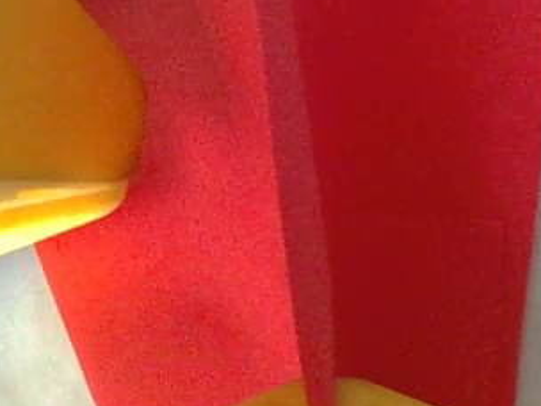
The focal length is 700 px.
[INFO] point <137, 212> depth: 12 centimetres.
[INFO] Euclidean point <271, 100>–point <141, 255>: 3 centimetres.
[INFO] point <303, 276> distance from viewpoint: 11 centimetres.
[INFO] point <169, 20> observed depth: 13 centimetres.
